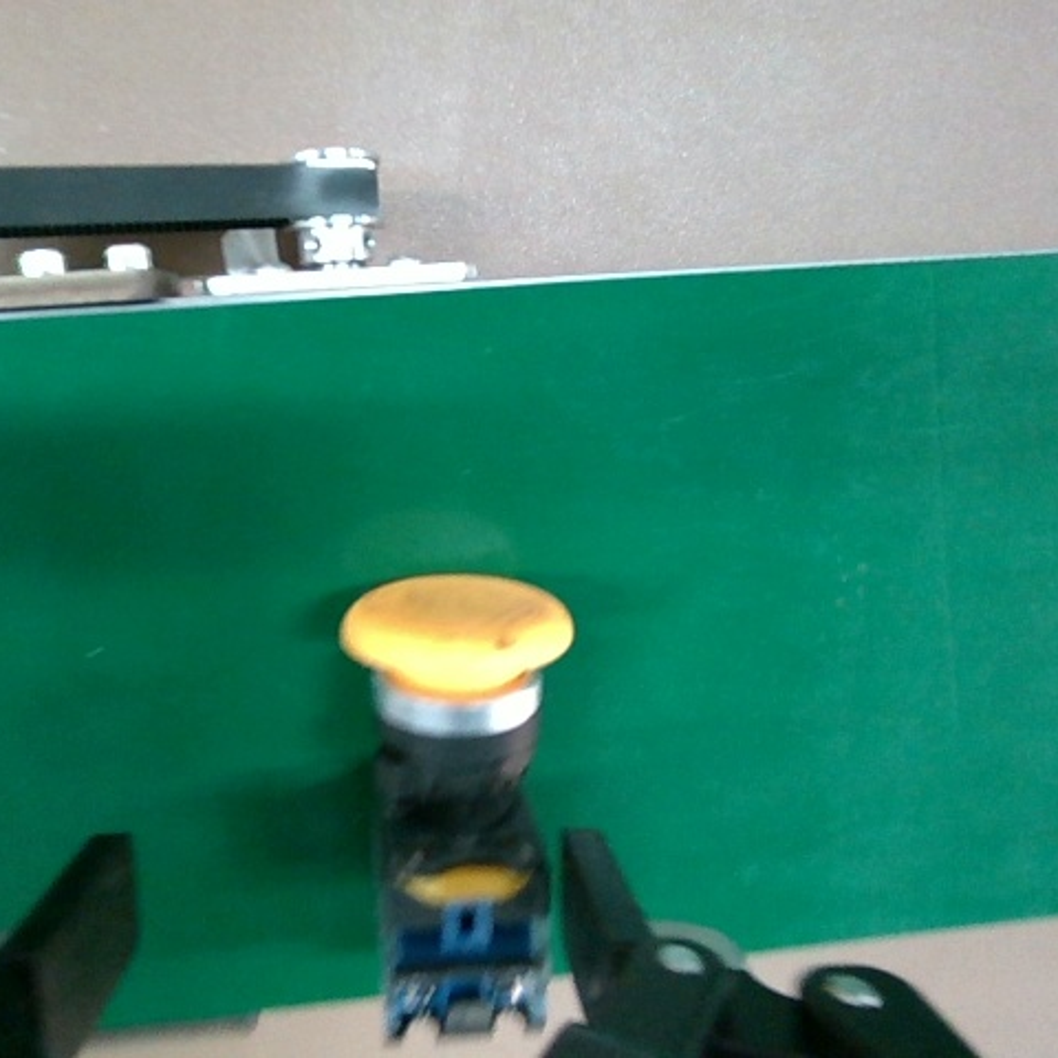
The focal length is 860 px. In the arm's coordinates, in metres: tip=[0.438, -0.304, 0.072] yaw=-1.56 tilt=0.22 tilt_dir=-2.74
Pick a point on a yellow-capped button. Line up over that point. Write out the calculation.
Yellow-capped button: at (457, 640)
Where the gripper would land: (348, 829)
Error right in the picture ≈ 0.020 m
Error up in the picture ≈ 0.049 m
Picture right, in the arm's axes = (cos(yaw), sin(yaw)) = (cos(-1.56), sin(-1.56)) = (0.011, -1.000)
Picture up, in the arm's axes = (-sin(yaw), cos(yaw)) = (1.000, 0.011)
Move = error right × picture right + error up × picture up = 0.020 × (0.011, -1.000) + 0.049 × (1.000, 0.011) = (0.049, -0.019) m
Target = tip + move = (0.438, -0.304) + (0.049, -0.019) = (0.487, -0.323) m
Distance to move = √(0.049² + (-0.019)²) = 0.053 m
Lined up already (within 0.02 m)? 0.053 ≥ 0.02, so no
